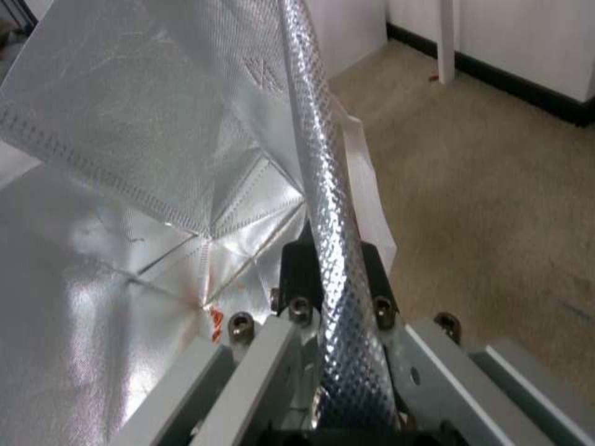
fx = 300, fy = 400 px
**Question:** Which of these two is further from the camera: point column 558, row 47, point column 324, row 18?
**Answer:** Of point column 558, row 47 and point column 324, row 18, the one sitting further away is point column 324, row 18.

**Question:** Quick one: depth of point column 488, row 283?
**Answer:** The range from the camera to point column 488, row 283 is 63.8 centimeters.

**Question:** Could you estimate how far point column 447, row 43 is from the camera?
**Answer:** Seen from the camera, point column 447, row 43 lies at a depth of 102.4 centimeters.

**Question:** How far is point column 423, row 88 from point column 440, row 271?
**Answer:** From point column 423, row 88 to point column 440, row 271 it is 64.2 centimeters.

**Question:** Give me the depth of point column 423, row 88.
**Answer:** From the viewpoint of this photo, point column 423, row 88 is 111.1 centimeters away.

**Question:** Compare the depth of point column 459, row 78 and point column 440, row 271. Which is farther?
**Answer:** Of the pair point column 459, row 78 and point column 440, row 271, the one farther out is point column 459, row 78.

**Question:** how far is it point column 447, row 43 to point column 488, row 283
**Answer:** The distance from point column 447, row 43 to point column 488, row 283 is 69.6 centimeters.

